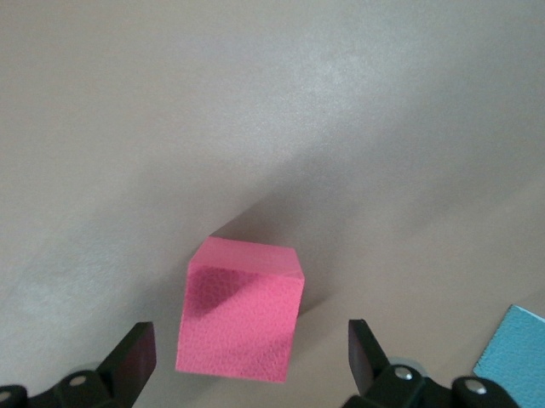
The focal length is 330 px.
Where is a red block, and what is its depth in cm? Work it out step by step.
Location: (240, 319)
Edge pixels: (184, 302), (297, 317)
Size in the image = √((297 - 184)² + (317 - 302)²) = 114 px
True size ≈ 5.9 cm
Depth = focal length · true size / size in the image = 330 · 5.9 / 114 = 17.1 cm
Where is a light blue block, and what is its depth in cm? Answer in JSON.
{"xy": [513, 352], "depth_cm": 22.3}
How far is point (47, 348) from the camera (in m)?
0.23
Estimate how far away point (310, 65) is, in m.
0.21
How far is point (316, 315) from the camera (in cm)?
23.4
